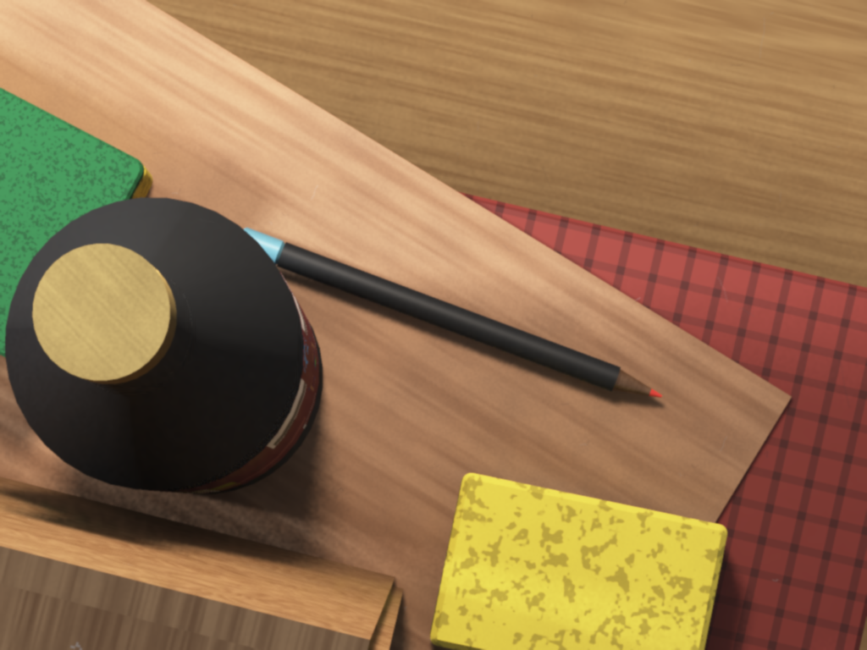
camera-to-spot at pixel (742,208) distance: 1.744 metres
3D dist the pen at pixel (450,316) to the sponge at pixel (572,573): 0.092 metres
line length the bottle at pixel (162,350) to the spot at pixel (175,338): 0.018 metres
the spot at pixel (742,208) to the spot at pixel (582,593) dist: 0.882 metres
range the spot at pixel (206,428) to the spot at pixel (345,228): 0.223 metres
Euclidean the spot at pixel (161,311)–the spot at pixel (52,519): 0.067 metres
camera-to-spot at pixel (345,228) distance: 0.922 metres
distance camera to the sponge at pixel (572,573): 0.889 metres
